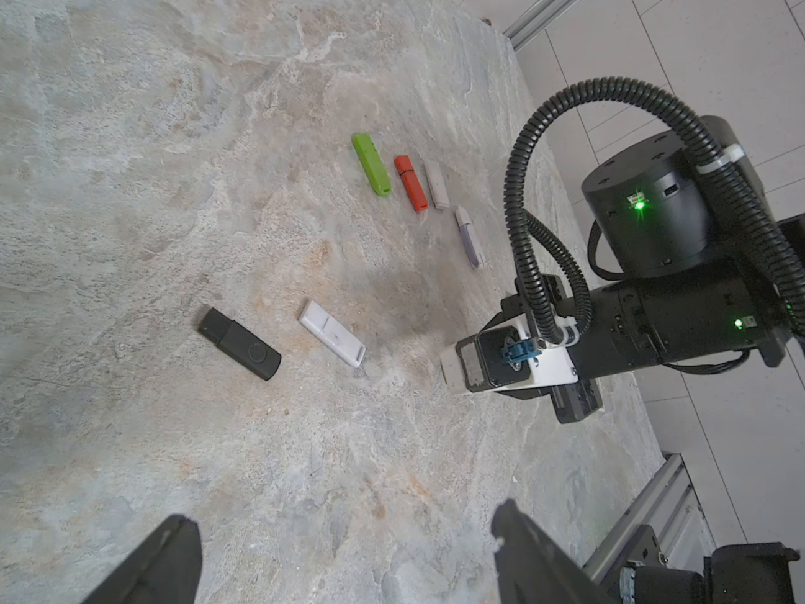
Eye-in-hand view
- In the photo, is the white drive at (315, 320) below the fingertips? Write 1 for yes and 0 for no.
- 0
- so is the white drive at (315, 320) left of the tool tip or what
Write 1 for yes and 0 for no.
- 1
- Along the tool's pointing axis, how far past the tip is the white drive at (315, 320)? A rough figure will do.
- 7 inches
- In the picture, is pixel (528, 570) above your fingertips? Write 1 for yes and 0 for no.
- 0
